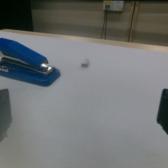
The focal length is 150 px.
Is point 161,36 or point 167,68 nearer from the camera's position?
point 167,68

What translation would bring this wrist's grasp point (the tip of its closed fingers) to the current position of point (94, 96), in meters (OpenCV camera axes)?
(0.017, 0.010, 0.119)

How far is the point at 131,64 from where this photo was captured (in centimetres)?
32.0

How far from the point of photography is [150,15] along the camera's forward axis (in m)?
1.312

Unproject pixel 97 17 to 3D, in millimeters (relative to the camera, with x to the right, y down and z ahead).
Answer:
(122, -614, 1410)

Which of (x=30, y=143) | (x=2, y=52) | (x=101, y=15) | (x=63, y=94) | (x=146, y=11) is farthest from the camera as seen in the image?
(x=101, y=15)

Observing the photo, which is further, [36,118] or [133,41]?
[133,41]

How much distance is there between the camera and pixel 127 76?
0.279 metres

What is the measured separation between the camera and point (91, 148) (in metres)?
0.160

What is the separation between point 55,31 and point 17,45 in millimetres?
1438

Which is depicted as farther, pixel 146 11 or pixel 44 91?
pixel 146 11

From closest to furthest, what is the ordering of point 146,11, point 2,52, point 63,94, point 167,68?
point 63,94
point 2,52
point 167,68
point 146,11

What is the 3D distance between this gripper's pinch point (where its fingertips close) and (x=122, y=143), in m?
0.089

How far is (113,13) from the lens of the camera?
1.376 meters

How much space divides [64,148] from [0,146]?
6.9 cm

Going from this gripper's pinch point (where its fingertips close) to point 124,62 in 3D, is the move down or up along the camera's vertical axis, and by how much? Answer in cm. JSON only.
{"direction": "up", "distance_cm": 5.5}

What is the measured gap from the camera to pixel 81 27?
1.501 metres

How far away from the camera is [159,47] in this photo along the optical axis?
451 mm

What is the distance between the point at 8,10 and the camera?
1.042m

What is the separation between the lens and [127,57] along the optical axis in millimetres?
344

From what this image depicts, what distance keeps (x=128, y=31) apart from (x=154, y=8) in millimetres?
259

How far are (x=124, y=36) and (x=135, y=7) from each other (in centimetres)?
25.2

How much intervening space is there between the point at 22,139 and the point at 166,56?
1.088 feet

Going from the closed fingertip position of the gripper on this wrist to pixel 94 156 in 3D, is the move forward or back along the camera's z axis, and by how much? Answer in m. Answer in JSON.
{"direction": "forward", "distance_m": 0.041}

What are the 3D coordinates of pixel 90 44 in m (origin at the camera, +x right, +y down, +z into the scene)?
(0.017, -0.107, 0.414)

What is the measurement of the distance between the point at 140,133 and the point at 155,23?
1.392 m

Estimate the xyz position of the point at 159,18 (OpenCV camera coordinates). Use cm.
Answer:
(61.3, -53.8, 130.6)
